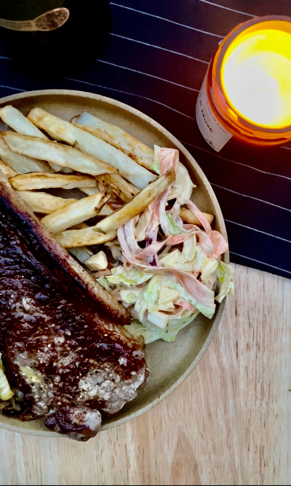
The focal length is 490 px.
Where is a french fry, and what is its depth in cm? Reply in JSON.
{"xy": [91, 146], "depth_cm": 32.8}
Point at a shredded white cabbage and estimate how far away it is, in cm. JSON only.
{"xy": [168, 262], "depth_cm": 33.3}
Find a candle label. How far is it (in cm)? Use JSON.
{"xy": [209, 121], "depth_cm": 32.4}
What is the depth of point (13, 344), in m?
0.321
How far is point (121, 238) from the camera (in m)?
0.329
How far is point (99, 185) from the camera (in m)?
0.328
